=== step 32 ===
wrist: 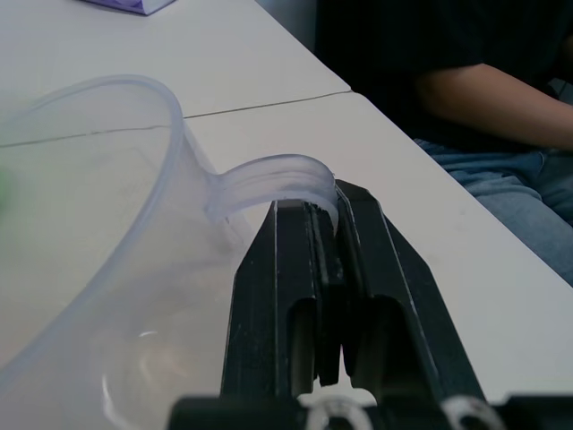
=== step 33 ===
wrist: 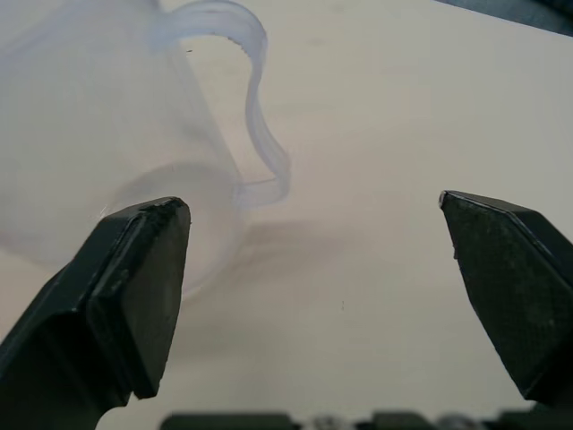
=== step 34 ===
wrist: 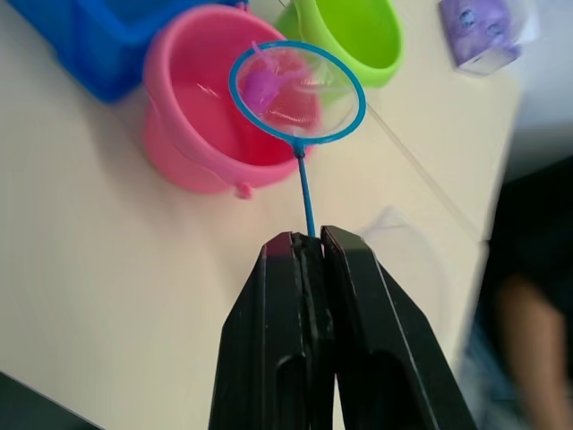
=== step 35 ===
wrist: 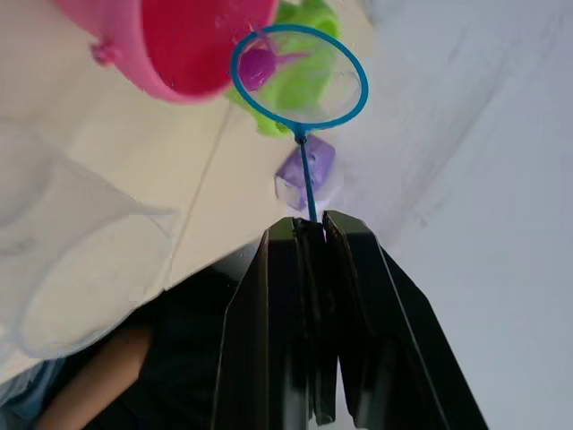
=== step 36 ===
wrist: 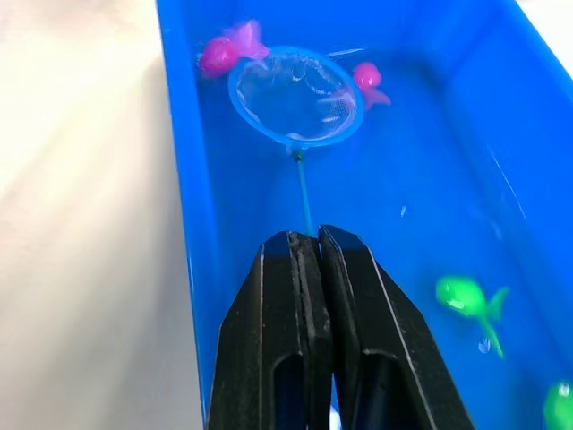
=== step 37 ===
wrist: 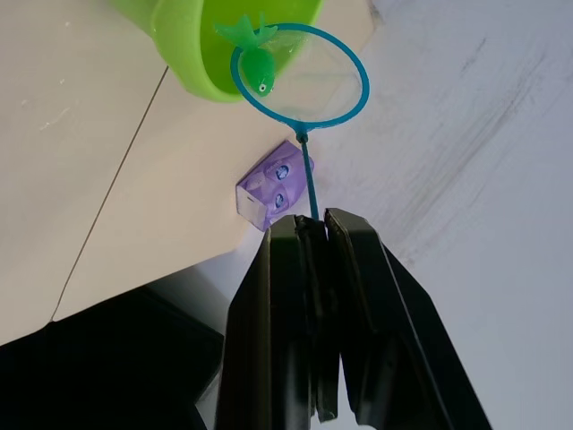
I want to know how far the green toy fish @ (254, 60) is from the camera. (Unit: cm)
around 17.8 cm
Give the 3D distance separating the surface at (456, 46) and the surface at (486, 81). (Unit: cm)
around 8.0 cm
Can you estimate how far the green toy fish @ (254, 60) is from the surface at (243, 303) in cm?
around 14.7 cm
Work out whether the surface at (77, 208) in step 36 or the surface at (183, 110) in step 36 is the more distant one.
the surface at (77, 208) in step 36
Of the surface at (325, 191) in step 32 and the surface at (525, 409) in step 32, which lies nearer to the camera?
the surface at (525, 409) in step 32
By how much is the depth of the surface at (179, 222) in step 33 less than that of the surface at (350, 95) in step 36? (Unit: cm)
10.0 cm
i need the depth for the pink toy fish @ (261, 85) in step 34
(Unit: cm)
around 19.6 cm
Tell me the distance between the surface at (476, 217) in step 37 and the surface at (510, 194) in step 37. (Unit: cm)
around 6.5 cm
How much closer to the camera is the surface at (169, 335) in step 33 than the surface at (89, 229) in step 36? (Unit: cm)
11.3 cm
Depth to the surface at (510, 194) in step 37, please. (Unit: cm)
around 59.1 cm
